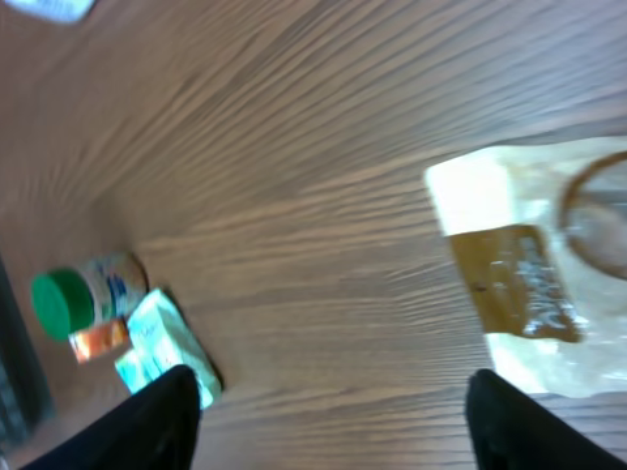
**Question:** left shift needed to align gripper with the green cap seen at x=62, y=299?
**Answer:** yes

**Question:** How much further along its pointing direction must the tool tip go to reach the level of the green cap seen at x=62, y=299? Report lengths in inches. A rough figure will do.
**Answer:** It's 10 in.

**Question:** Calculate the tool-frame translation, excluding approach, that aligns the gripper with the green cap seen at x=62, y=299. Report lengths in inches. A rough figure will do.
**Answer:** The gripper should go 10 in to the left and 6 in down.

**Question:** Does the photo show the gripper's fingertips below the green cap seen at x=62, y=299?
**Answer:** Yes.

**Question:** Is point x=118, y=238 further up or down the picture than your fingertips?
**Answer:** In the picture, point x=118, y=238 appears further up.

